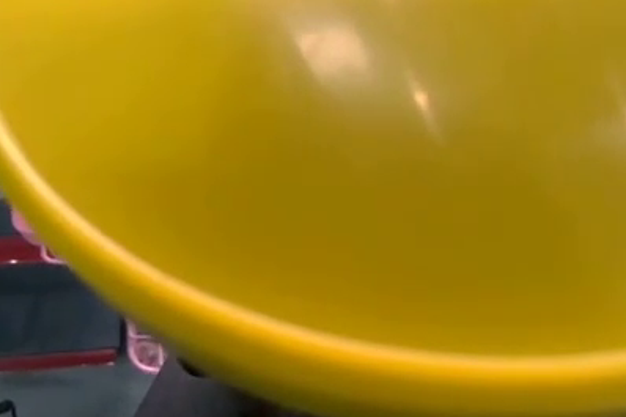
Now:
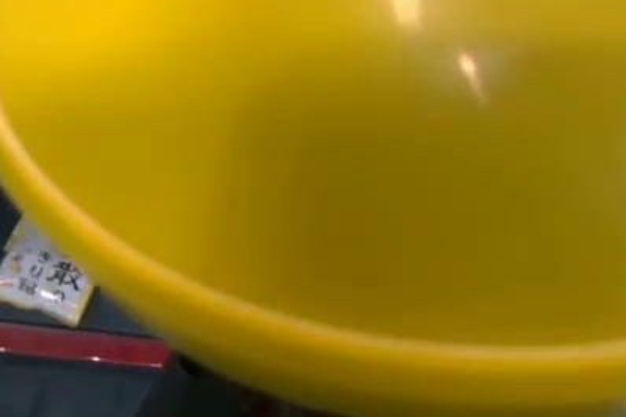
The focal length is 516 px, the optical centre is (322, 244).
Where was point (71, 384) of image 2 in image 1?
out of view
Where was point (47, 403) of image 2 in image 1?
out of view
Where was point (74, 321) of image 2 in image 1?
out of view
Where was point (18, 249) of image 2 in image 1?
out of view
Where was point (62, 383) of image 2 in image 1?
out of view
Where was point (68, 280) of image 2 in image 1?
out of view
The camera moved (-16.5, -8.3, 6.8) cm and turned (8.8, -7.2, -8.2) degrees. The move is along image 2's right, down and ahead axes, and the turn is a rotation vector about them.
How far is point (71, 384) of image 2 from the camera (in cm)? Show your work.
In image 1: out of view, so can't triangulate
Estimated depth ≈ 99.4 cm
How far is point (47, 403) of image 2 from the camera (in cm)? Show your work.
In image 1: out of view, so can't triangulate
Estimated depth ≈ 97.6 cm
